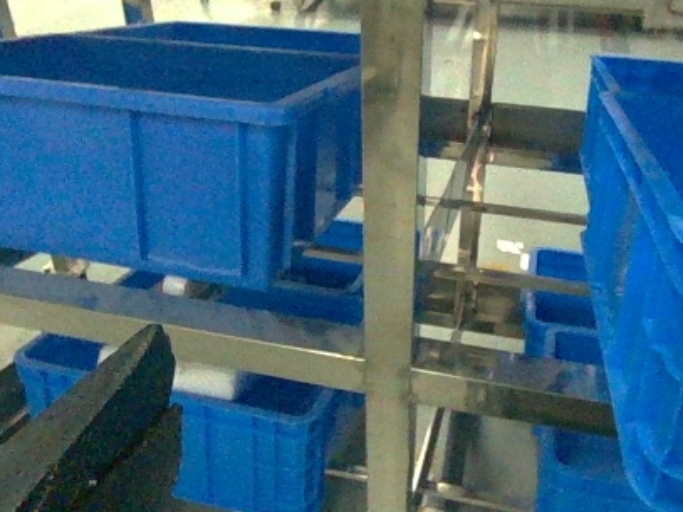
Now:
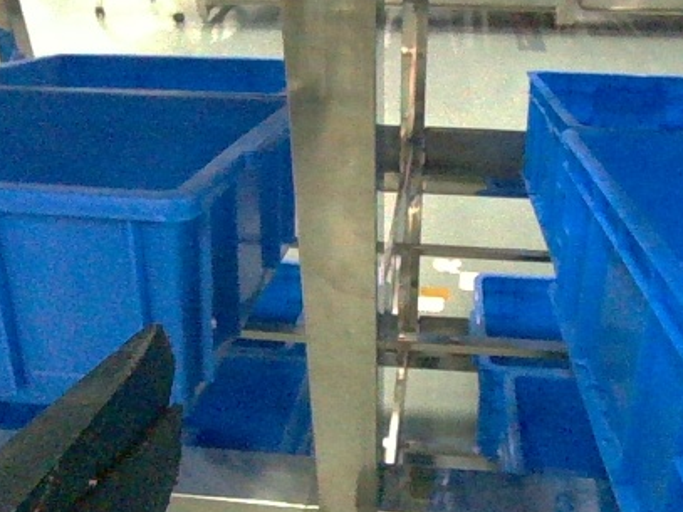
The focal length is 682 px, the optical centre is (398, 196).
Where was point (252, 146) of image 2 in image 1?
[333, 84]
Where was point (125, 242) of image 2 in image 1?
[231, 139]
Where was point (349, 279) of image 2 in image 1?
[397, 157]
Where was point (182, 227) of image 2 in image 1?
[275, 131]
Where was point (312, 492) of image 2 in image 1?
[360, 348]
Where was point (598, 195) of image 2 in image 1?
[619, 136]
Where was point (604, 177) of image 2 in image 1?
[626, 121]
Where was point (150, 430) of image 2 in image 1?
on the gripper
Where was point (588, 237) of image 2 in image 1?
[611, 175]
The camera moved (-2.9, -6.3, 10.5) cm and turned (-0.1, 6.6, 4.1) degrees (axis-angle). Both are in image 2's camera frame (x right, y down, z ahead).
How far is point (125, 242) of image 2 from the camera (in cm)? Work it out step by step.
Same point in image 1: (231, 139)
Lens distortion: small
Without the rotation = (231, 139) rotated by (0.1, -6.6, -4.1) degrees = (141, 151)
Disparity in y = 151 − 242 = -91 px
Pixels from centre = 151 − 196 = -45 px
Depth = (focal length × move down − pixels from centre × move ahead) ÷ disparity = (682 × (-6.3) − (-45) × 10.5) ÷ (-91) = (-4296.6 − (-472.5)) ÷ (-91) = -3824.1 ÷ (-91) = 42.0 cm
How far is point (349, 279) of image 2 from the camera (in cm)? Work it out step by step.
Same point in image 1: (397, 157)
Lens distortion: small
Without the rotation = (397, 157) rotated by (0.1, -6.6, -4.1) degrees = (315, 159)
Disparity in y = 159 − 279 = -120 px
Pixels from centre = 159 − 196 = -37 px
Depth = (focal length × move down − pixels from centre × move ahead) ÷ disparity = (682 × (-6.3) − (-37) × 10.5) ÷ (-120) = (-4296.6 − (-388.5)) ÷ (-120) = -3908.1 ÷ (-120) = 32.6 cm
